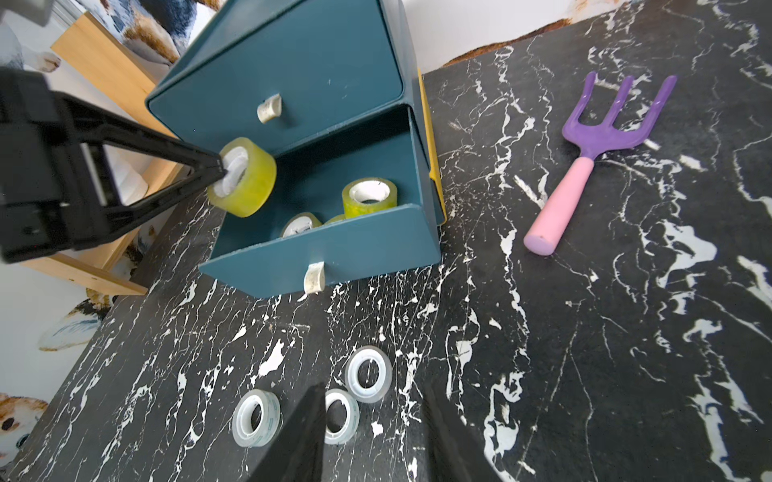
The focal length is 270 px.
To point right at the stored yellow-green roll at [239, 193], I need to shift 0.10 metres to the left and 0.03 metres up.
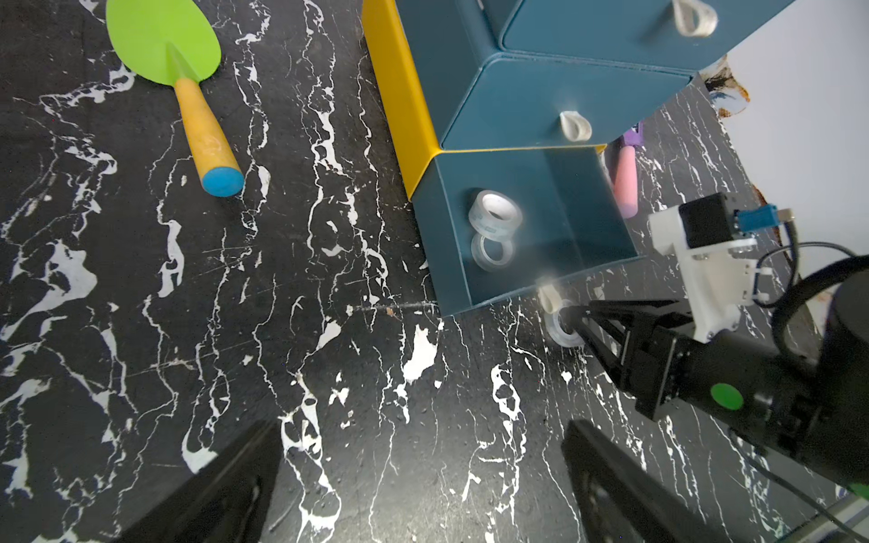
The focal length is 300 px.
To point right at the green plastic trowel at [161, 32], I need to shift 0.21 metres to the left and 0.13 metres up.
